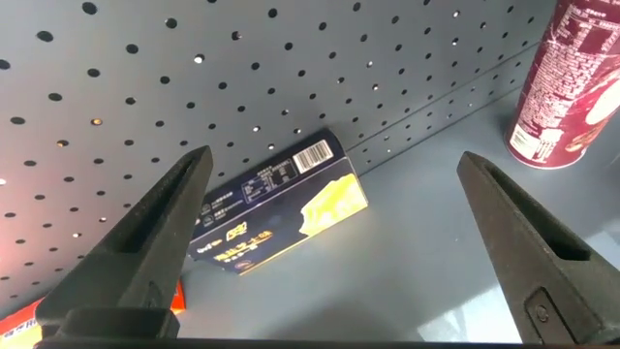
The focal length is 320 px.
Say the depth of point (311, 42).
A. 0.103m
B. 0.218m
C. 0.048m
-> B
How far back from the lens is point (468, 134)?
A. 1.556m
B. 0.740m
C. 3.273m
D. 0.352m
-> D
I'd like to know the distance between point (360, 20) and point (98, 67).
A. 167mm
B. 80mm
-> A
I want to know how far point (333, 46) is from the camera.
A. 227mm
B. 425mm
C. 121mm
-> A
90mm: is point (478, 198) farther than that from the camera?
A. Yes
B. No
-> A
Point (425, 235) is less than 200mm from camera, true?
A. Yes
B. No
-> B
